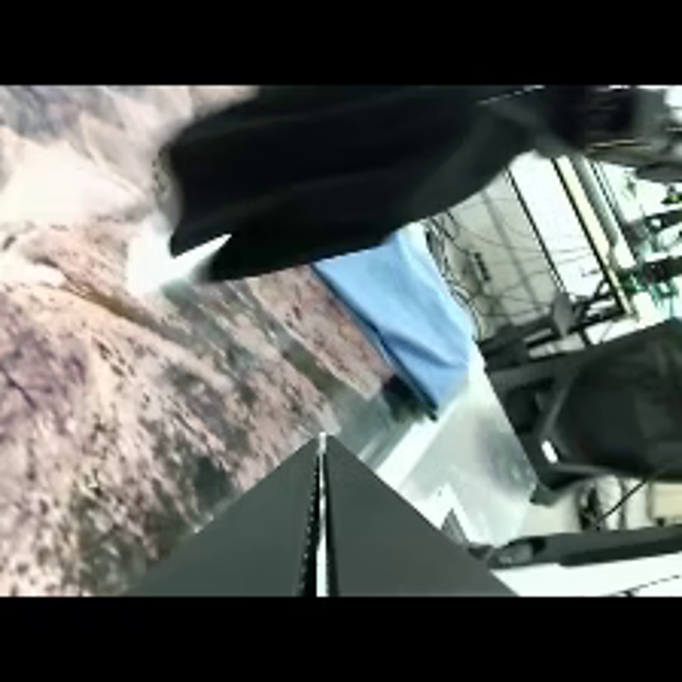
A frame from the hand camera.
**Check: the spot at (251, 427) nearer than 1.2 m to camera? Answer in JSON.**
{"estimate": true}

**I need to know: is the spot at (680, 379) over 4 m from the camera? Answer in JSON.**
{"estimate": false}

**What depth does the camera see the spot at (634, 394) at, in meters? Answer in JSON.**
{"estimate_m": 2.010}

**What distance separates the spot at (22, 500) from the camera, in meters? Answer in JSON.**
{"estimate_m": 0.512}

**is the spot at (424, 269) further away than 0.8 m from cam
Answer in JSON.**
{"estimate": true}

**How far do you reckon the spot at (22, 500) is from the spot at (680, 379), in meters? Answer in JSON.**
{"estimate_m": 1.844}

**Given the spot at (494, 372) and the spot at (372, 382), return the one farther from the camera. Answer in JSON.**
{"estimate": "spot at (494, 372)"}

